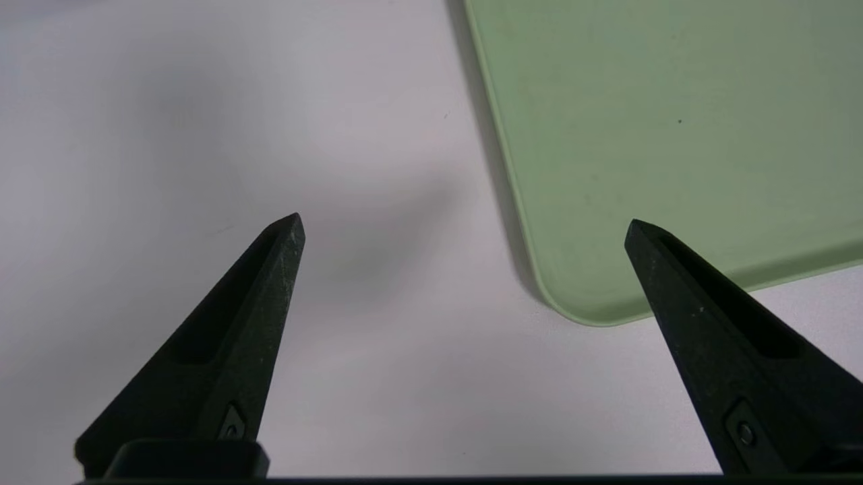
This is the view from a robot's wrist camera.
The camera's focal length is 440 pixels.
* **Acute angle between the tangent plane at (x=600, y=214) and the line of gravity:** 90 degrees
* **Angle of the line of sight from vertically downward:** 5 degrees
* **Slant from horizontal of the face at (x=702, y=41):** 0 degrees
